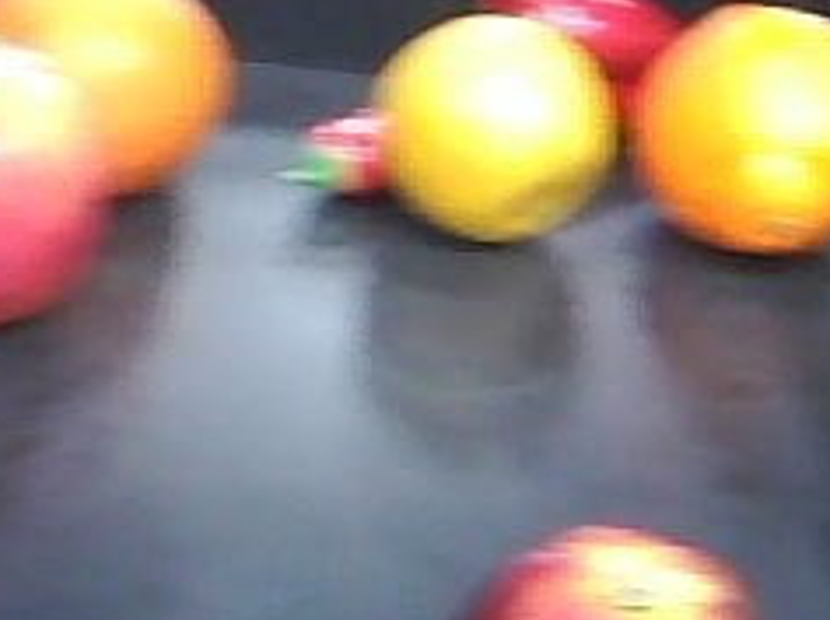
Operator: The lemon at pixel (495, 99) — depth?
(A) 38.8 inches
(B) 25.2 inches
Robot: B
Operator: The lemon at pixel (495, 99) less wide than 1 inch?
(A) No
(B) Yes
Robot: A
